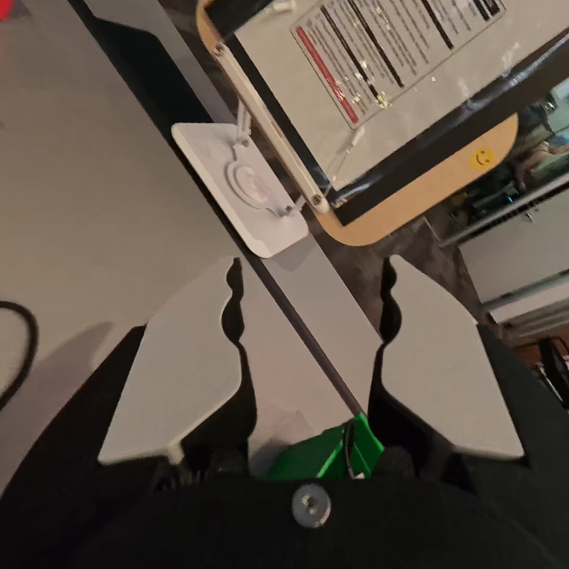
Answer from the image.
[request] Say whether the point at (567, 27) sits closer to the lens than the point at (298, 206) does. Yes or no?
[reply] Yes
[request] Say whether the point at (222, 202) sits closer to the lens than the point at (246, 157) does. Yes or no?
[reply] Yes
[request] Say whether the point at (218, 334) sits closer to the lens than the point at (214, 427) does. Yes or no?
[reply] No
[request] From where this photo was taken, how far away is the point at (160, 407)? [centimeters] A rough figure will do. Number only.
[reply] 7
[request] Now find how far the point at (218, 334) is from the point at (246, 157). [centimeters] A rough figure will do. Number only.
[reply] 51
